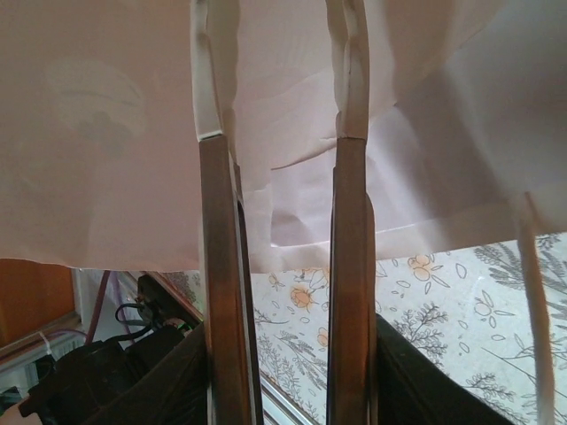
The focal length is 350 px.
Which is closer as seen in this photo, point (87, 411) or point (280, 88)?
point (280, 88)

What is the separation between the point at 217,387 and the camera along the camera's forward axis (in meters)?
0.075

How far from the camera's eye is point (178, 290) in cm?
40.3

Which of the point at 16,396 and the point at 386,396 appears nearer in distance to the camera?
the point at 386,396

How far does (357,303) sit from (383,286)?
0.526 ft

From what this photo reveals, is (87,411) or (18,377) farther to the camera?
(18,377)

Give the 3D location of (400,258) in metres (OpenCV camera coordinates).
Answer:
(0.072, 0.027, 0.215)

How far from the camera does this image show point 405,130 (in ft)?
0.622

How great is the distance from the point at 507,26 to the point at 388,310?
0.556 feet

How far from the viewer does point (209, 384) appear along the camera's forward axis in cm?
7.6

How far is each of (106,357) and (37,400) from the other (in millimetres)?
55

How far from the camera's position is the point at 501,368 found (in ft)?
0.636

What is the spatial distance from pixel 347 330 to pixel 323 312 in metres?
0.198

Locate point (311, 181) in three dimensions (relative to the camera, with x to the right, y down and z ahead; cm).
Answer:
(1.8, -2.3, 23.6)

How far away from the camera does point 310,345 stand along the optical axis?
287mm

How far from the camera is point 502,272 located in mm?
180

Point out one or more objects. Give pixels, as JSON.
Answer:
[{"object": "white cord handle", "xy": [532, 291]}]

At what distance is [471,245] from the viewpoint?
0.186 meters
